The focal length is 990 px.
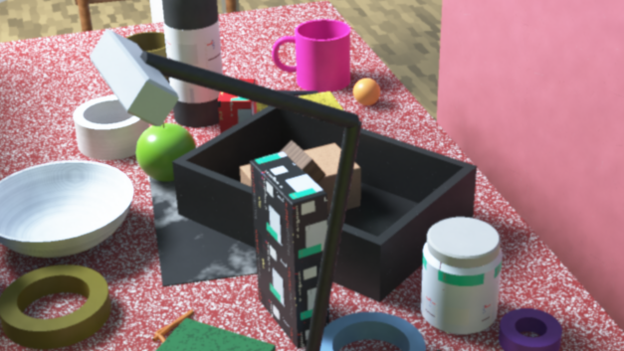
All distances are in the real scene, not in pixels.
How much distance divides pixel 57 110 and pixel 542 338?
828 millimetres

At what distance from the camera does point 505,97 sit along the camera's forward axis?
1734 mm

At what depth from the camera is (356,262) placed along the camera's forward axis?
3.460 ft

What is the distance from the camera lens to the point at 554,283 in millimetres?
1084

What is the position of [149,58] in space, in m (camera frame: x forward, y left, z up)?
(0.628, 0.103, 0.074)

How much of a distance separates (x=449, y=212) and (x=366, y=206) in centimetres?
12.5

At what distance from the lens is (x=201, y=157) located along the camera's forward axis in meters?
1.206

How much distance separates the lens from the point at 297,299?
968 mm

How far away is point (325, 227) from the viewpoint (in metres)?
0.943

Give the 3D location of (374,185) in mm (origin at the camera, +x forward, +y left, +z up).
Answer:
(1257, -80, -13)

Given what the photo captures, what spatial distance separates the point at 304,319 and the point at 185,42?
0.518 m

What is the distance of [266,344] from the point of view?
96.2cm

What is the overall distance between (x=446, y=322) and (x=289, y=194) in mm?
220

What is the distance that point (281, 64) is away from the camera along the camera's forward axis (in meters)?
1.528

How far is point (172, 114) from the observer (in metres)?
1.457

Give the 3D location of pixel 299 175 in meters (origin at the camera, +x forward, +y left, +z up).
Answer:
(0.955, 0.012, 0.000)
